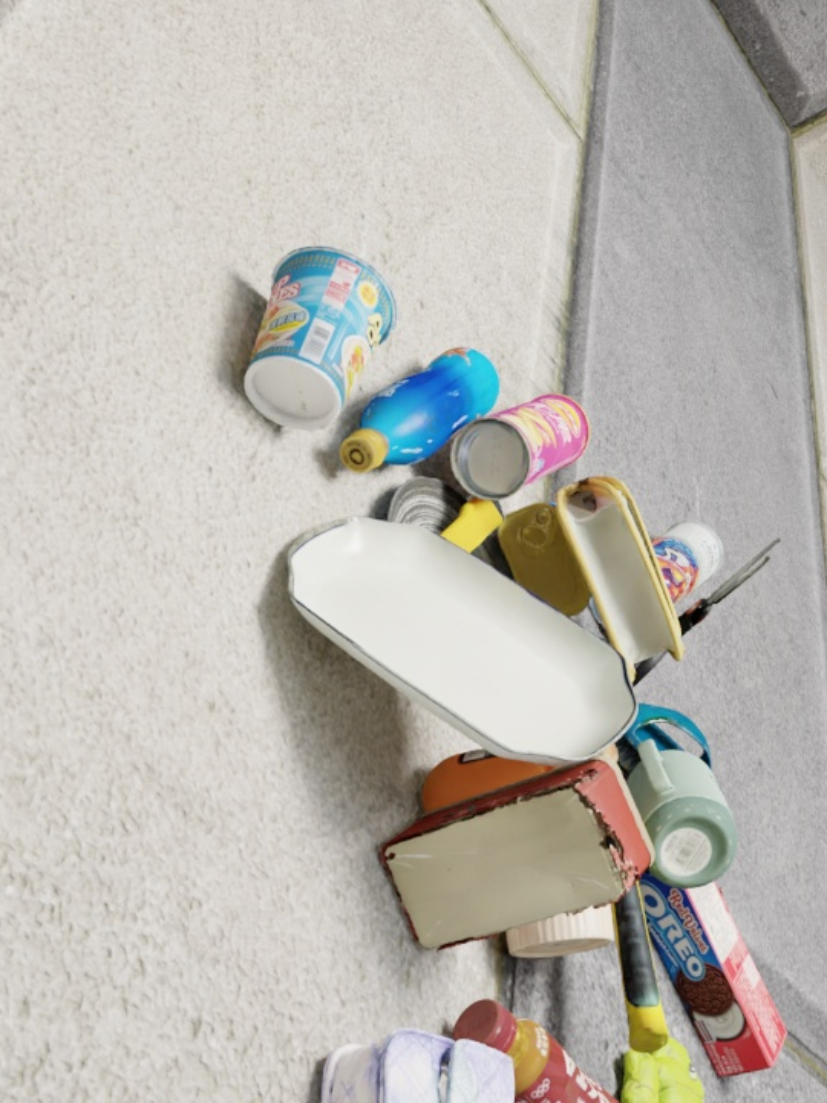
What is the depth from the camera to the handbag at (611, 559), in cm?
121.0
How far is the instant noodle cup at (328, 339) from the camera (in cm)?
102.2
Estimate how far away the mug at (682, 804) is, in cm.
116.1
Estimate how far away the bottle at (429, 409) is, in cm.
113.3
